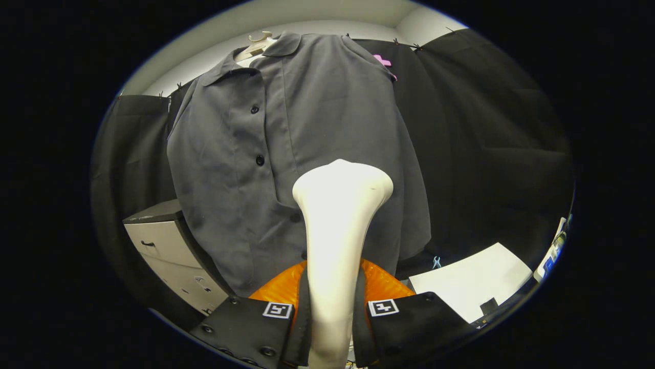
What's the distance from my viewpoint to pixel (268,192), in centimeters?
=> 22.8 centimeters
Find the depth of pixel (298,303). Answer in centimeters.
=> 7.1 centimeters
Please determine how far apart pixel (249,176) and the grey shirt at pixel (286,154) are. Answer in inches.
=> 2.7 inches
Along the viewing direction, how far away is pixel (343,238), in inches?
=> 4.3 inches
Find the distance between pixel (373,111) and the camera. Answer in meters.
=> 0.196 meters
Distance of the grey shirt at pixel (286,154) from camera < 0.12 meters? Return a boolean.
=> false
